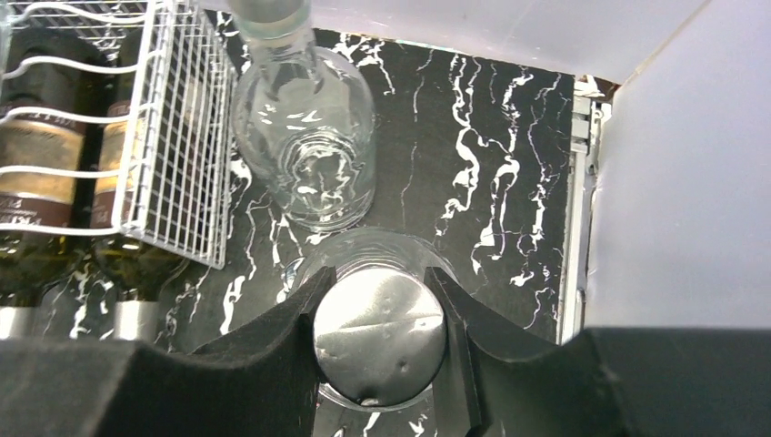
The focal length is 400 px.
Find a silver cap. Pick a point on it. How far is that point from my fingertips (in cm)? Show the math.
Where the fingertips would meet: at (381, 273), depth ≈ 14.9 cm
Silver cap: at (378, 322), depth ≈ 9.9 cm
Forward = object depth - fingertip depth = 9.9 - 14.9 = -5.0 cm
Right of the fingertips ≈ 0.0 cm
Down from the fingertips ≈ 0.6 cm
Straight-line distance = √(forward² + right² + down²) = √((-5.0)² + 0.0² + 0.6²) = 5.0 cm
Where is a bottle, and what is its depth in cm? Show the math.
Position in the image: (304, 111)
Edge pixels: (232, 116), (373, 114)
Size in pixels = √((373 - 232)² + (116 - 114)²) = 141 px
True size ≈ 8.4 cm
Depth = focal length × true size / size in pixels = 400 × 8.4 / 141 = 23.8 cm
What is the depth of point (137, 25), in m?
0.334
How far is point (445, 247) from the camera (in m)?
0.366
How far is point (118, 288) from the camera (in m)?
0.297
